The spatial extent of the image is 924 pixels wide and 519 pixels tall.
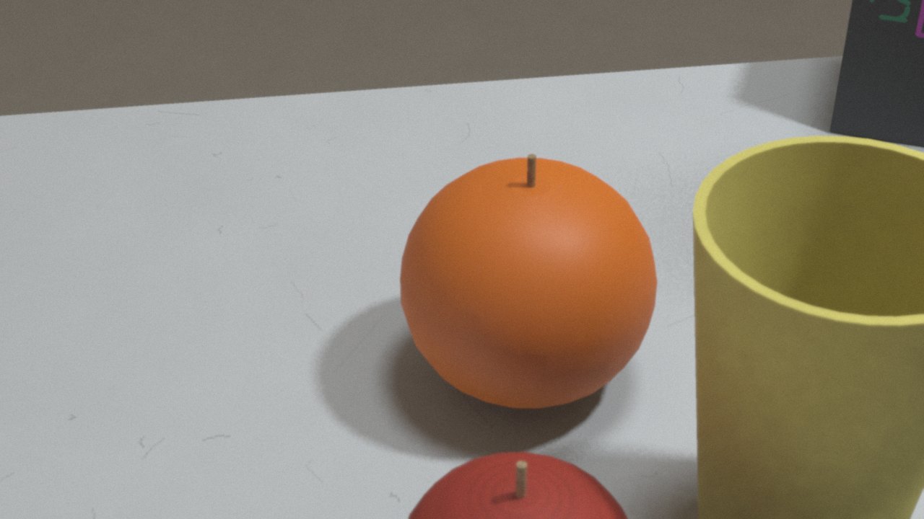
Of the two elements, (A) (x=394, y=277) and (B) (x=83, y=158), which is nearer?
(A) (x=394, y=277)

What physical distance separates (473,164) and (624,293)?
0.521 feet

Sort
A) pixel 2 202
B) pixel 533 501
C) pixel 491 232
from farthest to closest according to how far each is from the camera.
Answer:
pixel 2 202
pixel 491 232
pixel 533 501

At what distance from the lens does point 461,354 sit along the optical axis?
1.435 ft

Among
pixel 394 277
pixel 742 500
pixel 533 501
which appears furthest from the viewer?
pixel 394 277

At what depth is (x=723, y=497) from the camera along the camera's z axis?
0.396 meters

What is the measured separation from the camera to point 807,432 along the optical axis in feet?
1.181

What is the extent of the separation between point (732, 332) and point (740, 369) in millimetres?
11

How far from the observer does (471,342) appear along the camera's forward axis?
1.420 ft

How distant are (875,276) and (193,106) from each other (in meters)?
0.312

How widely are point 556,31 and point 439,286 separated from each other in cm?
186.4

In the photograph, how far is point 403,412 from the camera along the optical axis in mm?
470

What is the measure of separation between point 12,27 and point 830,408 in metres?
2.100

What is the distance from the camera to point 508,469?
1.219ft

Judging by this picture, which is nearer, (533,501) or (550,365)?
(533,501)

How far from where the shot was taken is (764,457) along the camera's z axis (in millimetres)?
373

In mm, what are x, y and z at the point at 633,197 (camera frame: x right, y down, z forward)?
(64, -23, 563)

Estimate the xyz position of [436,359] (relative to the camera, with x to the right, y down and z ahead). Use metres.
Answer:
(-0.008, 0.030, 0.448)

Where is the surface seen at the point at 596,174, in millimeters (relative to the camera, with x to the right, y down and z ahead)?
(51, -33, 576)

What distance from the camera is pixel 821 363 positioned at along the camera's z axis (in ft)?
1.127

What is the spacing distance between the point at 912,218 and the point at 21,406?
274 millimetres

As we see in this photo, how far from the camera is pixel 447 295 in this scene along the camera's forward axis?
43.3 centimetres
